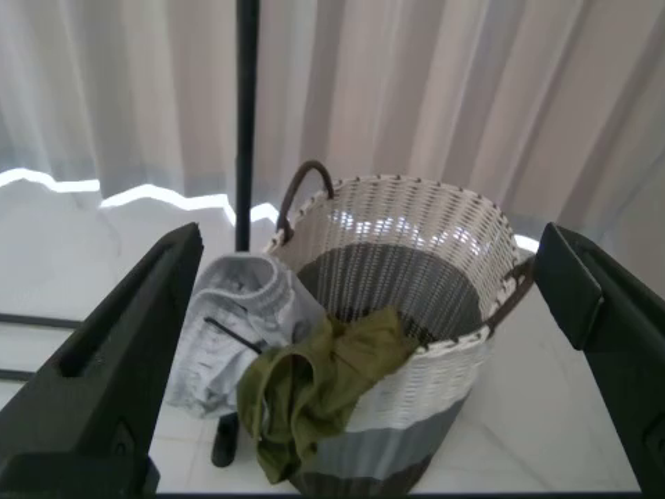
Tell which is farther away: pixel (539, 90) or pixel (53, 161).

pixel (53, 161)

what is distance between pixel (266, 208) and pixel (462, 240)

around 2.5 ft

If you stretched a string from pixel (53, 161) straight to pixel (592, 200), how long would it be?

around 5.6 ft

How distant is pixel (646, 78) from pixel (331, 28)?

around 2.8 ft

